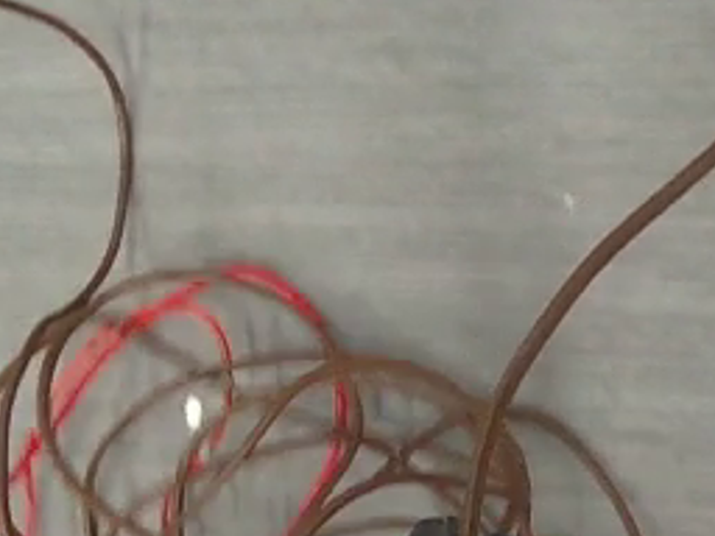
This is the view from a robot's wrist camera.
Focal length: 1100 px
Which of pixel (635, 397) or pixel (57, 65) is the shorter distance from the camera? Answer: Pixel (635, 397).
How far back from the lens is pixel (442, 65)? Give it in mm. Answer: 195 mm.
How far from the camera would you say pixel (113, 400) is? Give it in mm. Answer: 217 mm.
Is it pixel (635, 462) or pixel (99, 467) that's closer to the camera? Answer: Pixel (635, 462).
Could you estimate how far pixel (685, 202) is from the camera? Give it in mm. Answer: 184 mm.
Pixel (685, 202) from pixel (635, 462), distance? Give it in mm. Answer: 46 mm.
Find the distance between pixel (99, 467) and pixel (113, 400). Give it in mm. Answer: 14 mm.
